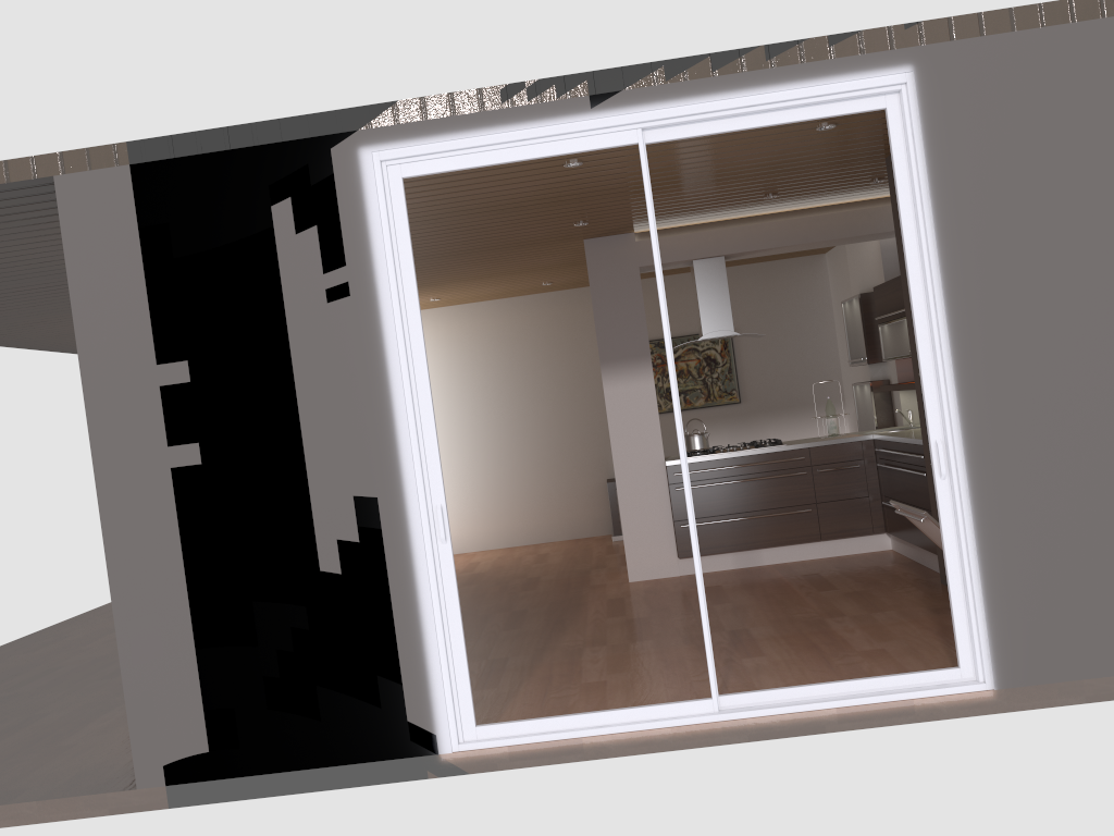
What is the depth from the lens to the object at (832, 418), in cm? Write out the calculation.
Edges: (829, 396), (832, 436)
Physical size parallel to the image plane ≈ 31.9 cm
Apparent size = √((832 - 829)² + (436 - 396)²) = 40 px
Focal length ≈ 960 px
Depth = focal length · physical size / apparent size = 960 · 31.9 / 40 = 765.6 cm
